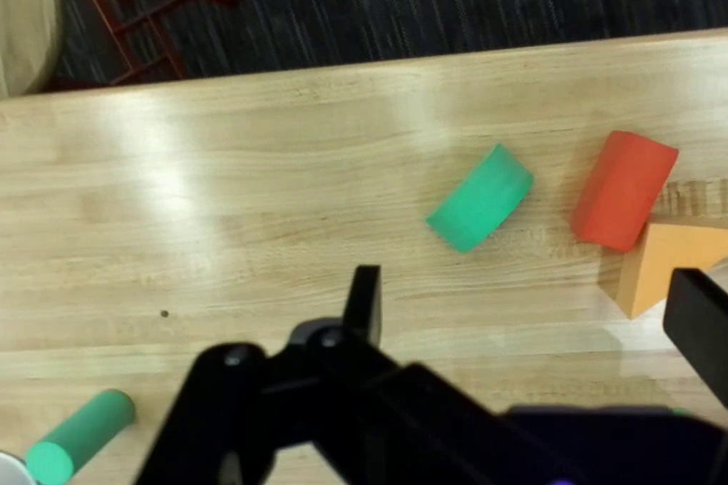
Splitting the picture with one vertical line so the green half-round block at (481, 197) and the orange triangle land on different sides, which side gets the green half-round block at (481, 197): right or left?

Left

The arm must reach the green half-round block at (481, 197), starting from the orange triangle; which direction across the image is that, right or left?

Left

